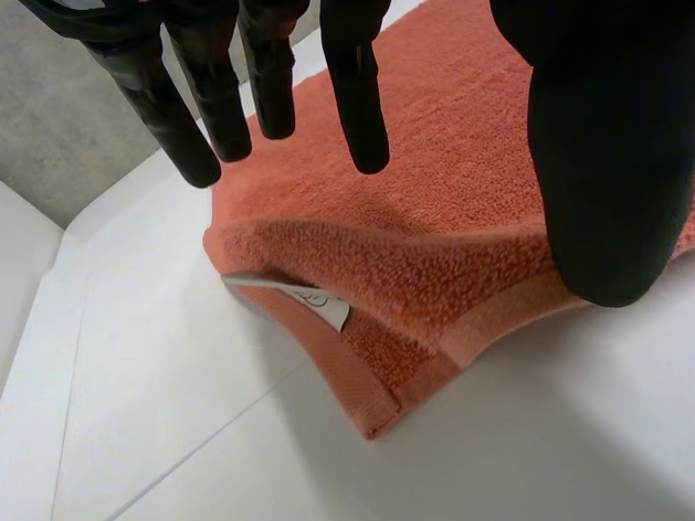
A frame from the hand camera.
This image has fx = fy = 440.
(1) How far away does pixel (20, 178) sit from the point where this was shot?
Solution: 0.56 meters
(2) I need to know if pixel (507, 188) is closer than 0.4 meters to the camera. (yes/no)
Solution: yes
